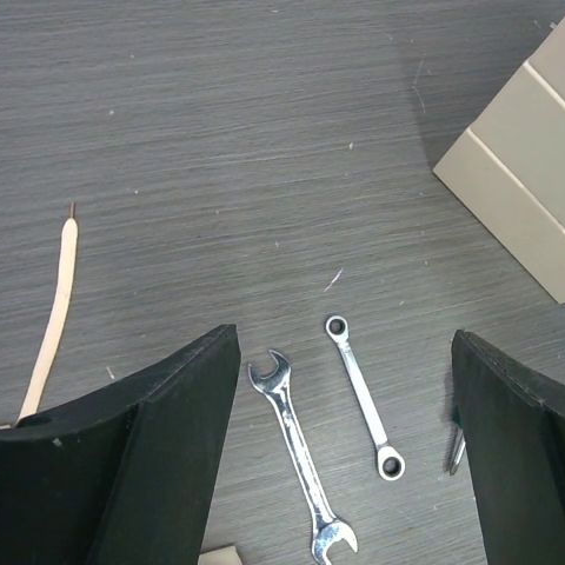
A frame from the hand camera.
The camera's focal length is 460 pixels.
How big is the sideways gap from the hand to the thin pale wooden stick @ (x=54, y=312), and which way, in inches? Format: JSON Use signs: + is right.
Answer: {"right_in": -8.7}
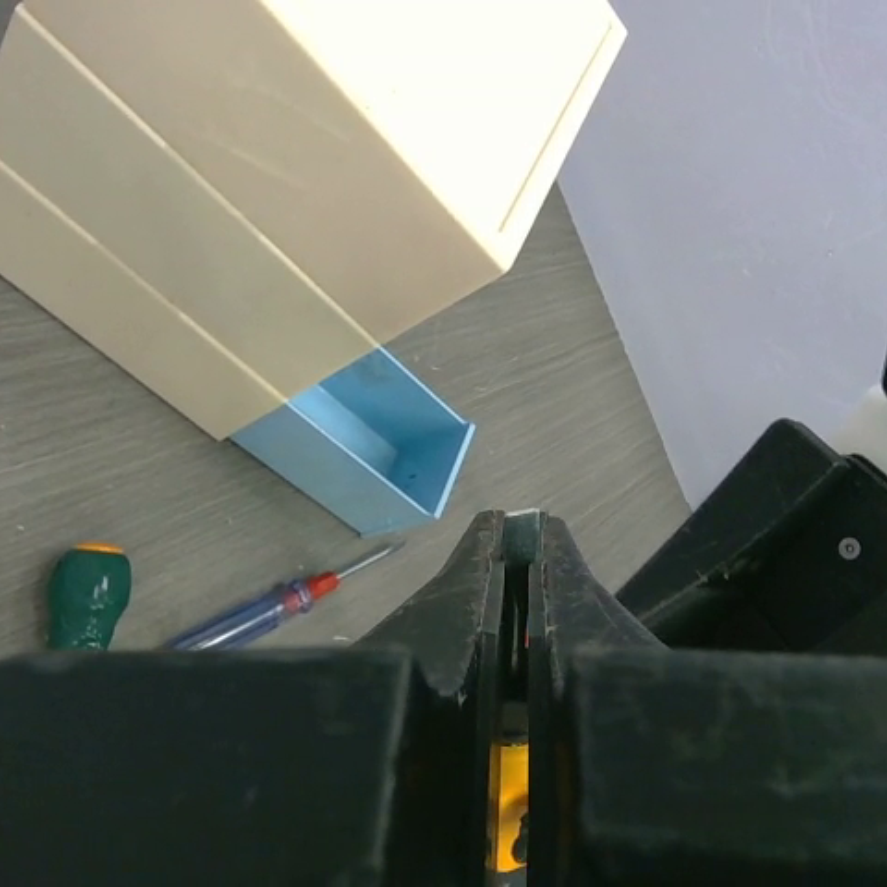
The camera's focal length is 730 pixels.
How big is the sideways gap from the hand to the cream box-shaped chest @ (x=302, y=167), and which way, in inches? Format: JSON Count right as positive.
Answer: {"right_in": -3.0}
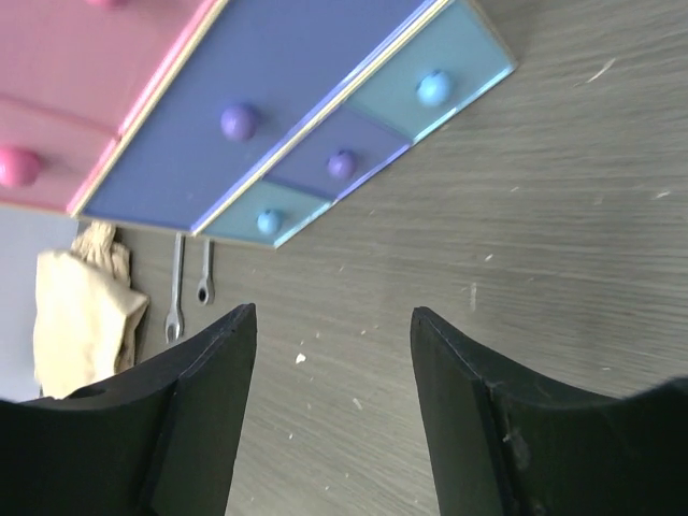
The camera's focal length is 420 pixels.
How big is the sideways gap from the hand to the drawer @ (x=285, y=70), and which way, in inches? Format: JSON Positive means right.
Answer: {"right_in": -0.9}
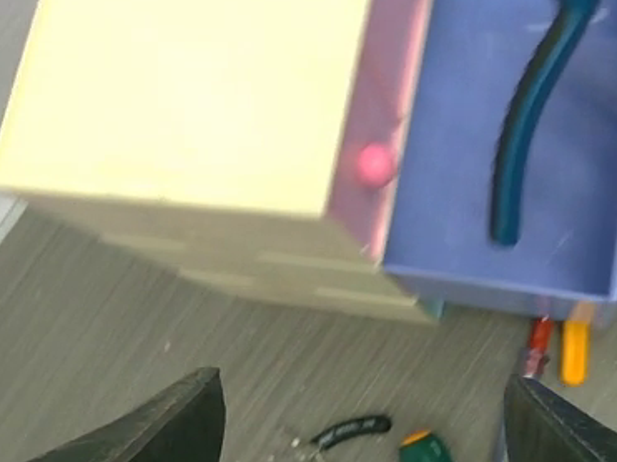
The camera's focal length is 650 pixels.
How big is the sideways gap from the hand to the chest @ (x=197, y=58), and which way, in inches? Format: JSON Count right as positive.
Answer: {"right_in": -2.9}
